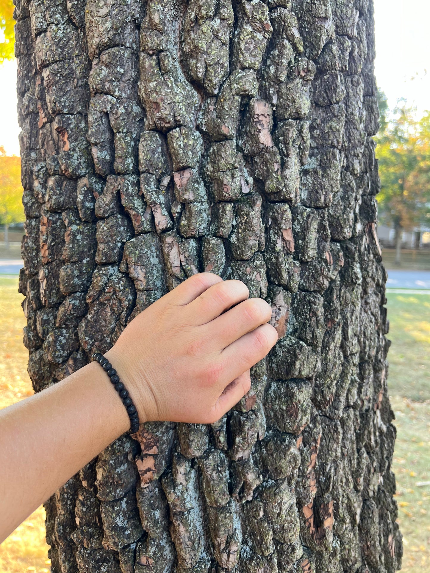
(1) The elastic bracelet cord: how long?
Solution: 6.2 centimeters
